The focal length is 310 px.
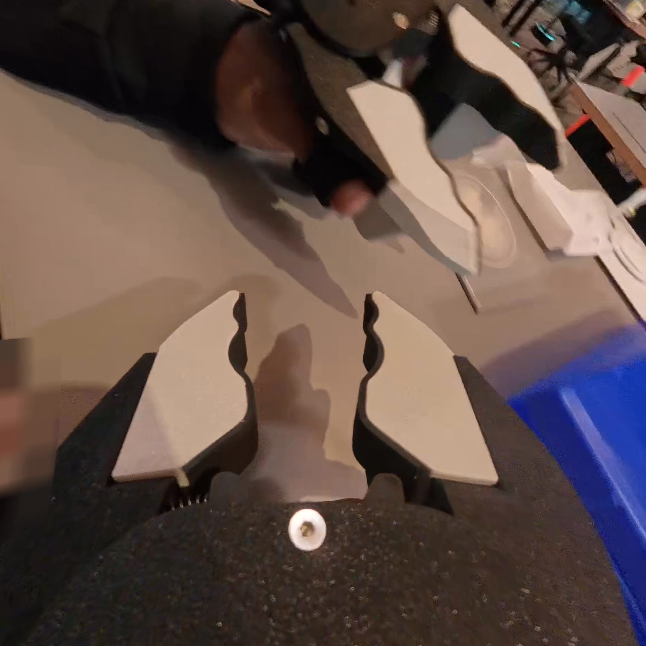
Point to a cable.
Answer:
[640,198]

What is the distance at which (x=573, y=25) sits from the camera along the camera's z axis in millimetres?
3322

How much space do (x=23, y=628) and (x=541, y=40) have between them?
21.610ft

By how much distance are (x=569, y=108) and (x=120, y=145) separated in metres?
5.176

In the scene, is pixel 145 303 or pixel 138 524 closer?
pixel 138 524

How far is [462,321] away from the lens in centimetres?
25.9

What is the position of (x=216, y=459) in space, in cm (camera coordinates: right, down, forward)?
(-2.3, 2.9, 6.6)

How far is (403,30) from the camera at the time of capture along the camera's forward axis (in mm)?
130

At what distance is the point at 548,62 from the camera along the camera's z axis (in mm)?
3915

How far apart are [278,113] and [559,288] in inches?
13.45

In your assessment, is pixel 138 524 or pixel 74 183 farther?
pixel 74 183

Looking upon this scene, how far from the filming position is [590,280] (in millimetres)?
383

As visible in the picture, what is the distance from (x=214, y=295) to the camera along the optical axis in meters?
0.175

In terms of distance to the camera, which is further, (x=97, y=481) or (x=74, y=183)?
(x=74, y=183)

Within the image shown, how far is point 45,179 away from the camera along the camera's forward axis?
15.7cm

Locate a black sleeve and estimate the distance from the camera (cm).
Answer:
(117,28), 15.6 cm

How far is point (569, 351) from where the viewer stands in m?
0.307

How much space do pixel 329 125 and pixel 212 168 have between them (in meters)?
0.119

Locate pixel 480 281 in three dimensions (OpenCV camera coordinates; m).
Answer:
(0.141, -0.038, 0.288)
